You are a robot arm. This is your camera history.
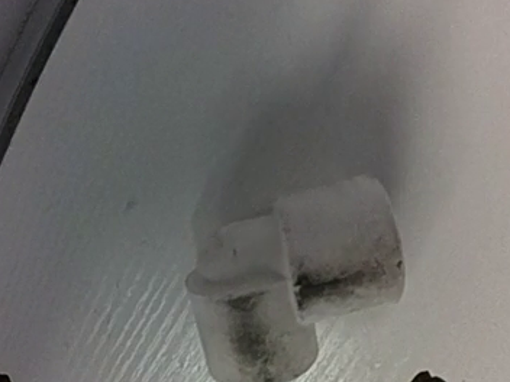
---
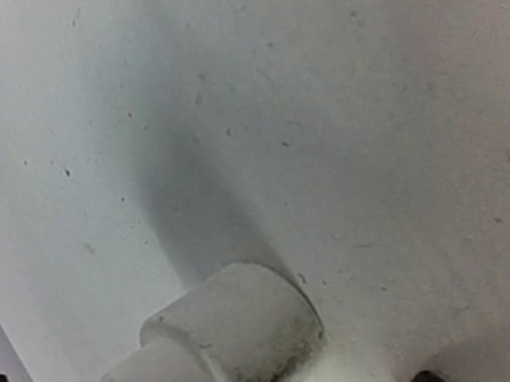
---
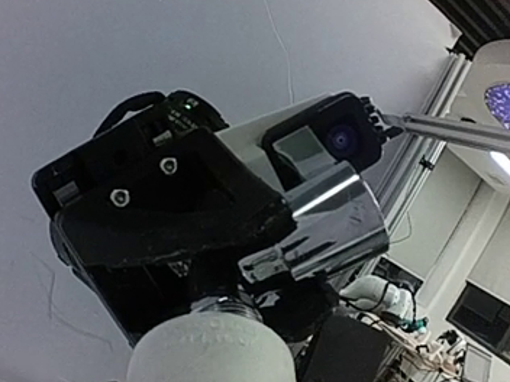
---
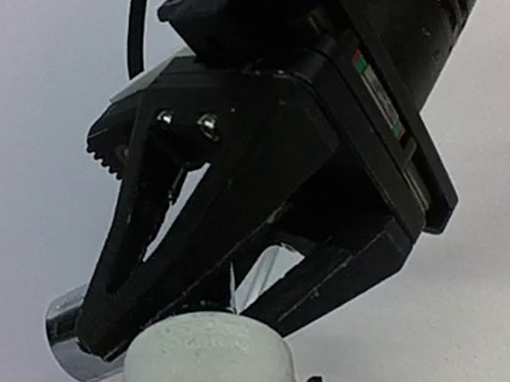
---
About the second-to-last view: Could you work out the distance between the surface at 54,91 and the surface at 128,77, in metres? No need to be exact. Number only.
0.11

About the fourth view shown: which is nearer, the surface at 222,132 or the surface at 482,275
surface at 222,132

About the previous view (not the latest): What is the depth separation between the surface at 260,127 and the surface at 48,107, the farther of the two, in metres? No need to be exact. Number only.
0.45

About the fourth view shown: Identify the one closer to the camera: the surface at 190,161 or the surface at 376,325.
surface at 190,161

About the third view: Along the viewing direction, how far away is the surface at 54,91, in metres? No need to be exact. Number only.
0.67

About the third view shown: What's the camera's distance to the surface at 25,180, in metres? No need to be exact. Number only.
0.69

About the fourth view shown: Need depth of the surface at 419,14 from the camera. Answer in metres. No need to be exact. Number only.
0.13

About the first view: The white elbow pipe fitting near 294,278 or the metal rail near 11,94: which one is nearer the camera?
white elbow pipe fitting

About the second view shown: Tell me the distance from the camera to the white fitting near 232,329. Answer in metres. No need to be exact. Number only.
0.10

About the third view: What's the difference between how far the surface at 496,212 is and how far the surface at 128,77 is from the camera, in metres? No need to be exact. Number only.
5.15

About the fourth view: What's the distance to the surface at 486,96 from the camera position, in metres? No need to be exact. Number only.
0.51

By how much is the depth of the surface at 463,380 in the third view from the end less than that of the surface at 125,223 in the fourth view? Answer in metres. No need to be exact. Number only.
0.04

